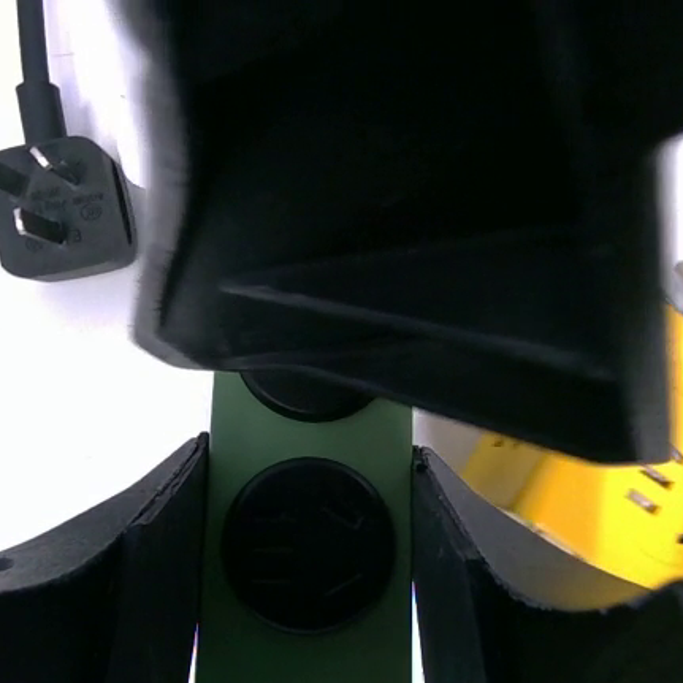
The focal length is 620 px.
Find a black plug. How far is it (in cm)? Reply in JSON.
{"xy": [59, 206], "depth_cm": 15.8}
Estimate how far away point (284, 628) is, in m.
0.131
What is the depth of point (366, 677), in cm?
13.4
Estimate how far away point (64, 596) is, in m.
0.065
